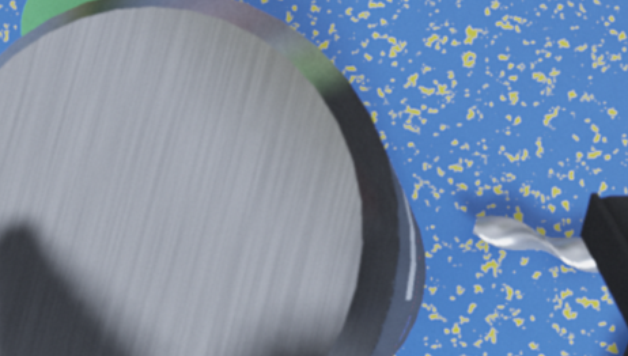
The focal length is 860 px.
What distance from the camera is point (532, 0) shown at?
0.227m

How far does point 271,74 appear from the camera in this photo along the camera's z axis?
0.107m

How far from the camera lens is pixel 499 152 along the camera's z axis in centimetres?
22.3

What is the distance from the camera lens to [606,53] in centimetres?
22.2

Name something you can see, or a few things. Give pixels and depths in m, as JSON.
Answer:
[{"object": "can", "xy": [163, 215], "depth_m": 0.107}]

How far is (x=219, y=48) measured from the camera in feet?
0.356

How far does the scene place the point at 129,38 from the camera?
0.363 feet

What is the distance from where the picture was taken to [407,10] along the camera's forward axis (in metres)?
0.232

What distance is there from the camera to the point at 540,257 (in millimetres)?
218
